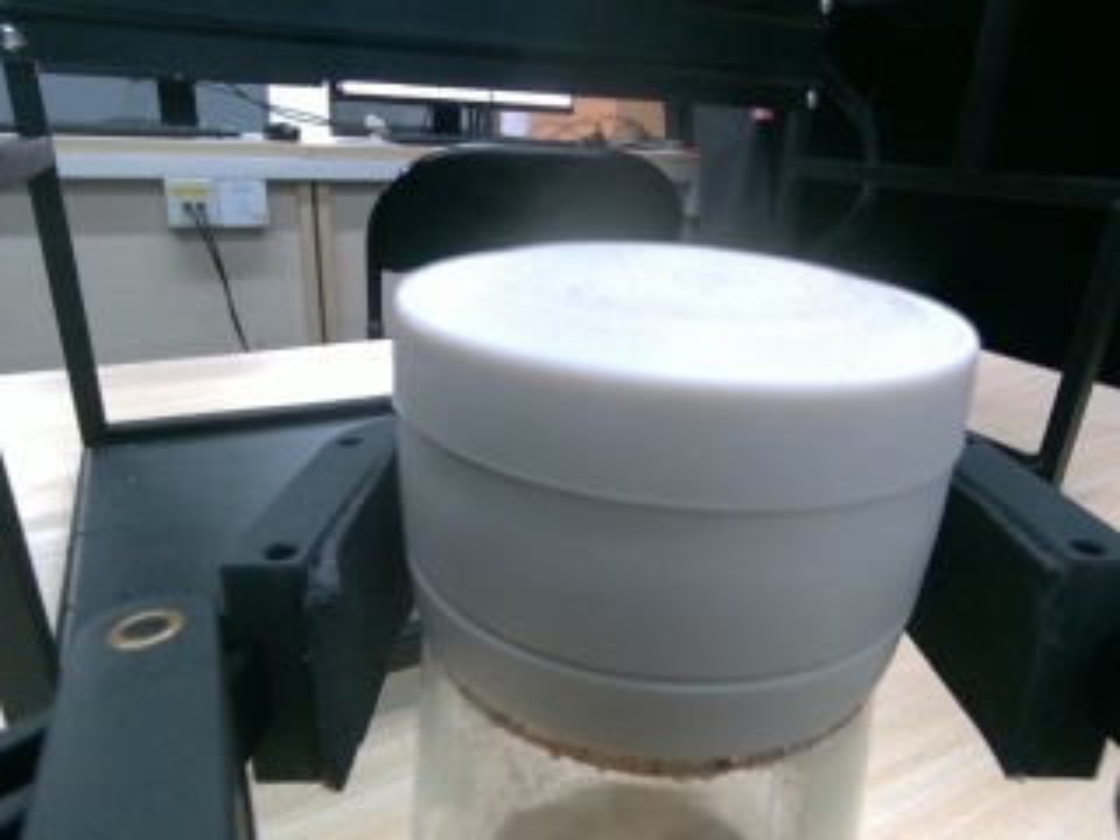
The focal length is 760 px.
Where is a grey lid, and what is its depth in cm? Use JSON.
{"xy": [673, 421], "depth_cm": 5.6}
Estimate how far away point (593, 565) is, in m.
0.062
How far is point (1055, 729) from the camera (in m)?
0.071
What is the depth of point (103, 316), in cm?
135.2
